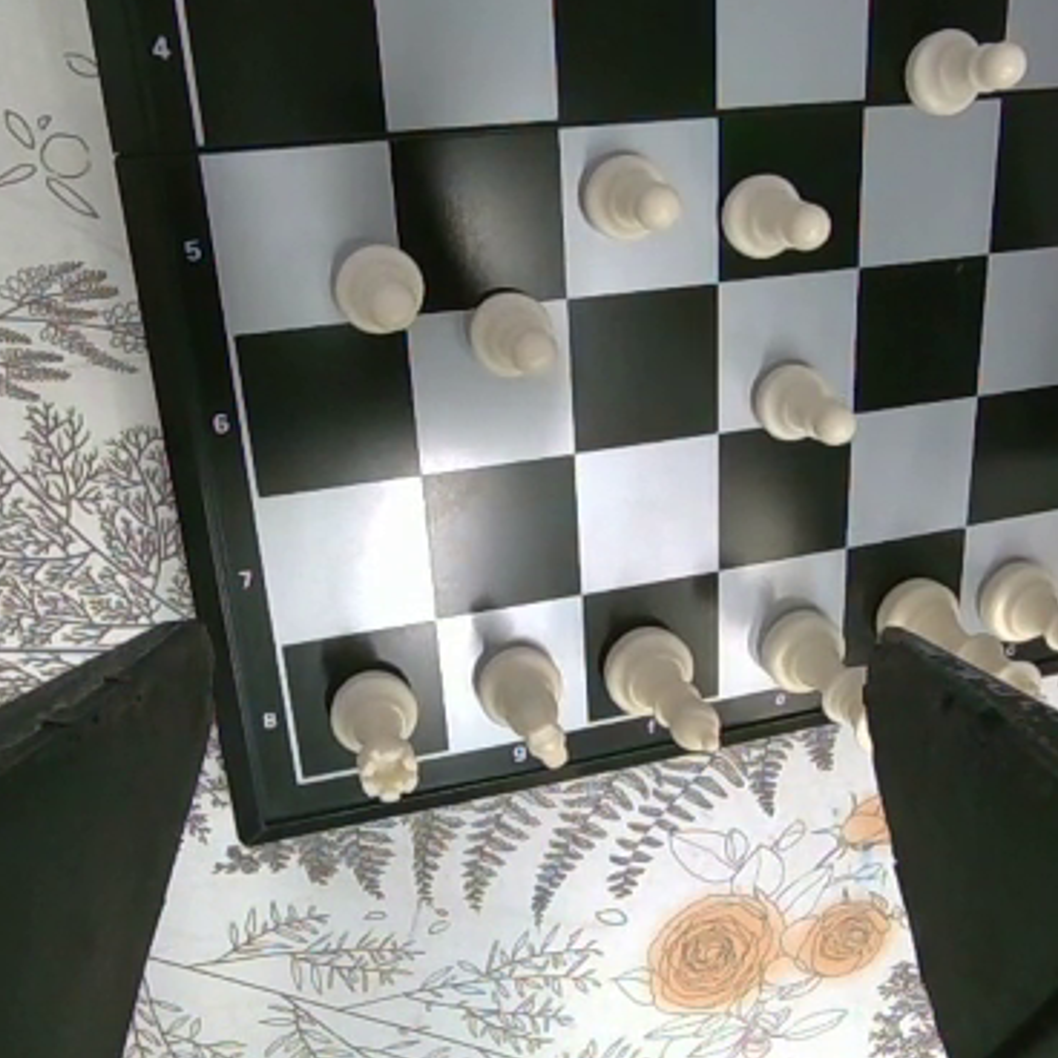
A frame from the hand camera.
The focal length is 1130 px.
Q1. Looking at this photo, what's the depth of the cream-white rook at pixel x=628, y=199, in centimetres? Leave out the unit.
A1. 20.4

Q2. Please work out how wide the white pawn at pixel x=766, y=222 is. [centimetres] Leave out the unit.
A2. 2.0

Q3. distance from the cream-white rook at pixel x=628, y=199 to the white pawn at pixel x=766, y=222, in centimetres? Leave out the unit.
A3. 2.9

